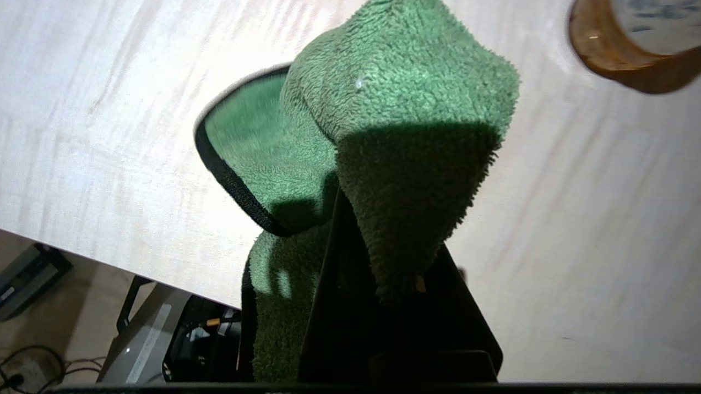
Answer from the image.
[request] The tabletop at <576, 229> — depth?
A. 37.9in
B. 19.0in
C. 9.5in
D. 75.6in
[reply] C. 9.5in
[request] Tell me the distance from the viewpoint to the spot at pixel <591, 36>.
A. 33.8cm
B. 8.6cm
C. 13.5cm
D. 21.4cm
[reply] D. 21.4cm
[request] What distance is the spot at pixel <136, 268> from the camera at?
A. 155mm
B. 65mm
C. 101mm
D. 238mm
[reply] D. 238mm
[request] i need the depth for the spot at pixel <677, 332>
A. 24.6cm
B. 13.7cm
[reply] A. 24.6cm
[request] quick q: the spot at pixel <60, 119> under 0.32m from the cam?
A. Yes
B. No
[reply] A. Yes
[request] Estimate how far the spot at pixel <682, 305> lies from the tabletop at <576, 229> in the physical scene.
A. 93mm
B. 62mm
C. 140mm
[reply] A. 93mm
